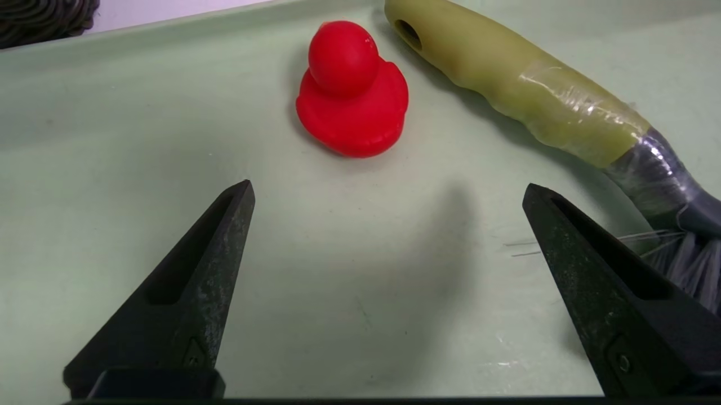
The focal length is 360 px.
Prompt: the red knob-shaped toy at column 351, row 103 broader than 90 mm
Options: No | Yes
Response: No

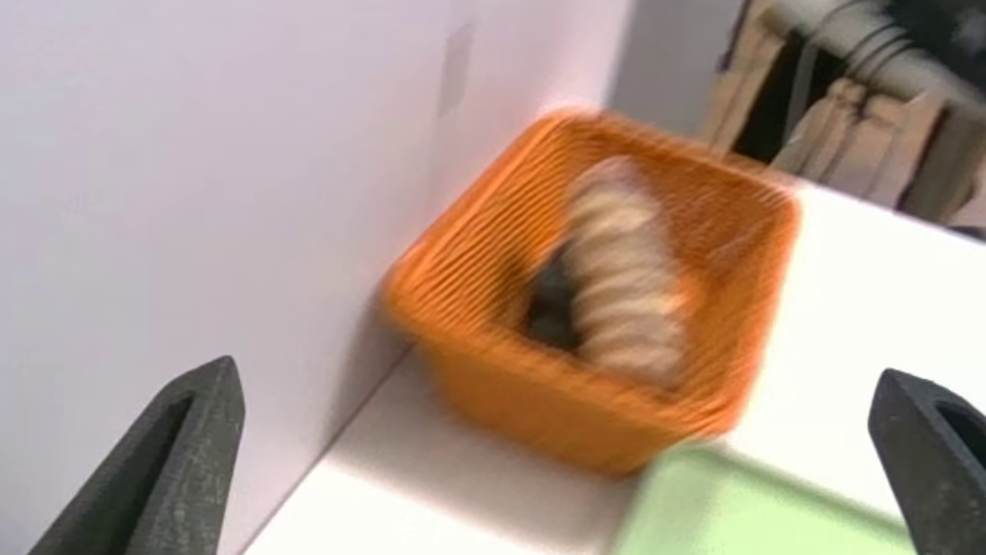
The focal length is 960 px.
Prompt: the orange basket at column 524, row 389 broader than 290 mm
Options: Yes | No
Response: No

